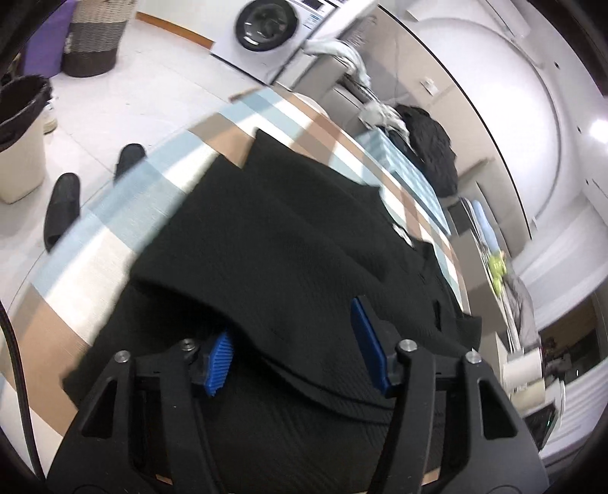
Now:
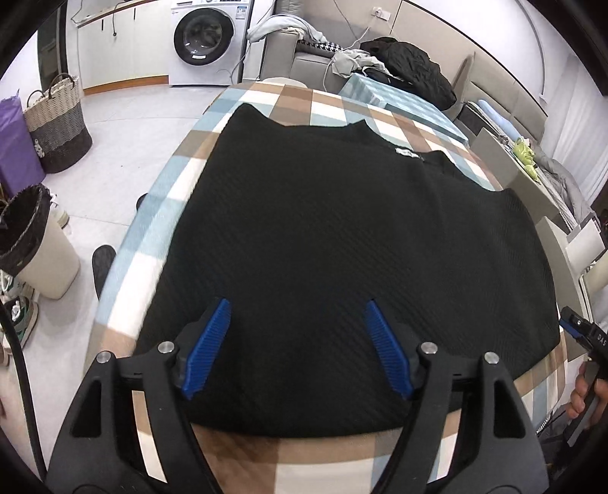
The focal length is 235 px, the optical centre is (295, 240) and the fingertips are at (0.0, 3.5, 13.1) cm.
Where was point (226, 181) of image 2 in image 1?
[233, 190]
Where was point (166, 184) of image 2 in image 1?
[168, 159]
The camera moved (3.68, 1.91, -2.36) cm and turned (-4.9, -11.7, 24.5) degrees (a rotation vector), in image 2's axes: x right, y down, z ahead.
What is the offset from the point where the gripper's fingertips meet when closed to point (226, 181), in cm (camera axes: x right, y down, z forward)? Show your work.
Match in image 1: (233, 190)
Lens distortion: small
With the camera's turn undone = (233, 190) rotated by (4.9, 11.7, -24.5) degrees = (262, 191)
Parallax in x = 262 - 226 = 36 px
Pixels from centre = 262 - 295 = -33 px
Depth = (focal length × move right - pixels from centre × move ahead) / parallax = (235 × 3.68 - (-33) × (-2.36)) / 36 = (864.8 - 77.88) / 36 = 786.92 / 36 = 21.9 cm
Right of the camera ≈ -6.8 cm
Down from the camera ≈ -5.8 cm
From the fingertips = (right, down, depth) - fingertips = (-6.8, -5.8, 21.9) - (0.0, 3.5, 13.1) = (-6.8, -9.3, 8.8) cm
If I closed now, would that point be between the fingertips? no
